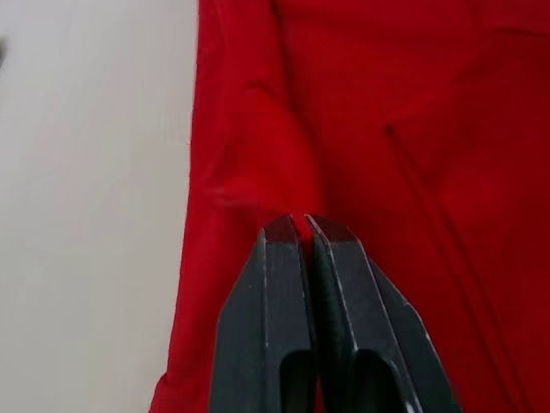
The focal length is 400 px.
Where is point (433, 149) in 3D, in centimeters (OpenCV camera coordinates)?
(5.0, -1.8, 12.7)

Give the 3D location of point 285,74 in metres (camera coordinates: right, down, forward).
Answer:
(0.005, -0.059, 0.175)

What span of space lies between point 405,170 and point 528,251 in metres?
0.040

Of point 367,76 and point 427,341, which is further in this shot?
point 367,76

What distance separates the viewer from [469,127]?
4.94 inches

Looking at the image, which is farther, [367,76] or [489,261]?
[367,76]

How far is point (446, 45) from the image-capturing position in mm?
141

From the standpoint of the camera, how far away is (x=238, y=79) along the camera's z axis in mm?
174

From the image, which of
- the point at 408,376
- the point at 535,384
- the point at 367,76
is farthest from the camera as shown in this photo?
the point at 367,76

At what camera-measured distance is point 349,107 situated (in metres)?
0.148

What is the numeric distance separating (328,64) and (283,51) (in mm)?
30

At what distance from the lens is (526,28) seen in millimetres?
131

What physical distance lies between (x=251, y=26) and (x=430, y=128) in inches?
4.27

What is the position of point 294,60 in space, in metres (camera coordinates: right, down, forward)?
(0.009, -0.066, 0.177)

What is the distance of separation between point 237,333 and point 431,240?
0.077 metres

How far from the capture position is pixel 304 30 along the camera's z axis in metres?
0.182

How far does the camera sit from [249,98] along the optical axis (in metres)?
0.166

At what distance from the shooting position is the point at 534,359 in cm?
10.0

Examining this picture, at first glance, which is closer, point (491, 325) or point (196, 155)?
point (491, 325)

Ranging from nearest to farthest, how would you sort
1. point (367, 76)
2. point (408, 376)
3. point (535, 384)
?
point (408, 376), point (535, 384), point (367, 76)

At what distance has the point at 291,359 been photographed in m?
0.057

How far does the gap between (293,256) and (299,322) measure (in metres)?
0.014

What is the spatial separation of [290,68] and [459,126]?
0.264 feet
